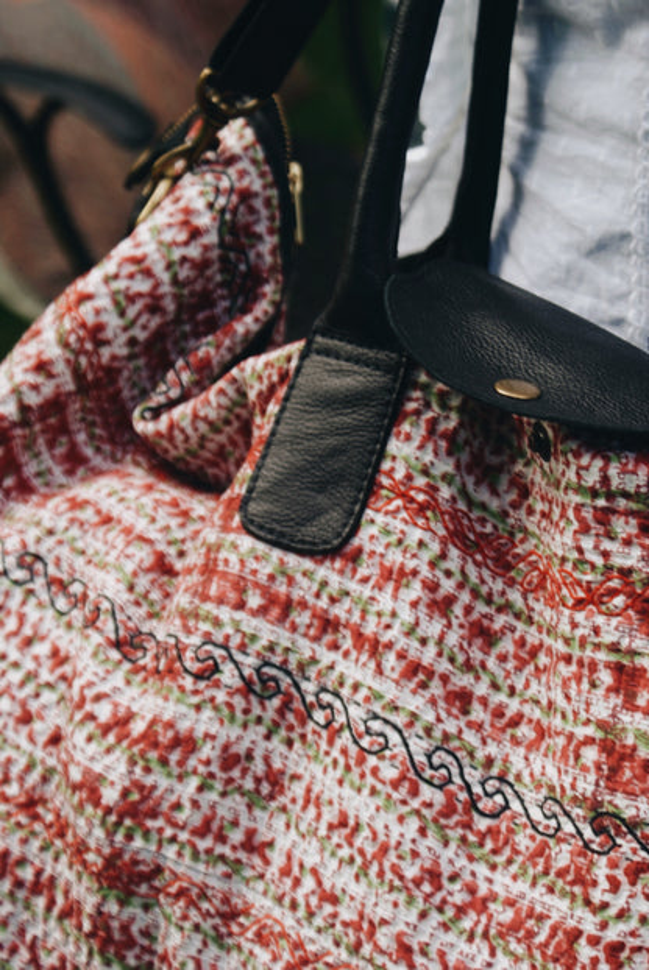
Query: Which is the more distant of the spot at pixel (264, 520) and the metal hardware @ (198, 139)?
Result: metal hardware @ (198, 139)
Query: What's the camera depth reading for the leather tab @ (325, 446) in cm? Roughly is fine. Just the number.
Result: 28
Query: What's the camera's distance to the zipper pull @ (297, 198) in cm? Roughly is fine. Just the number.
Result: 34
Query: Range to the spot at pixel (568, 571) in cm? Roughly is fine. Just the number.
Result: 27
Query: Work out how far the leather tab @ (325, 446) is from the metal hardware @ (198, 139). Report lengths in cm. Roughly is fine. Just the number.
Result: 12
